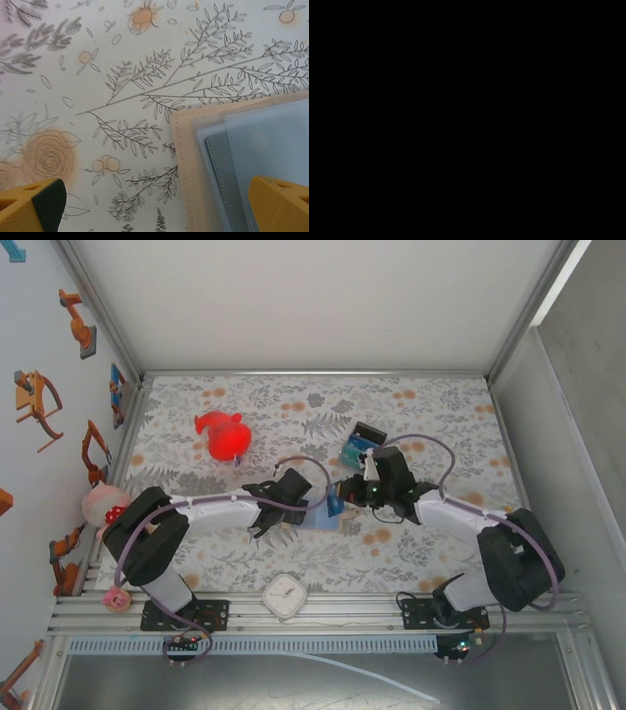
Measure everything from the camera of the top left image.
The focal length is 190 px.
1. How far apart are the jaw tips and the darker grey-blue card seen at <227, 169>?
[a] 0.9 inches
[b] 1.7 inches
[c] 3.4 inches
[b] 1.7 inches
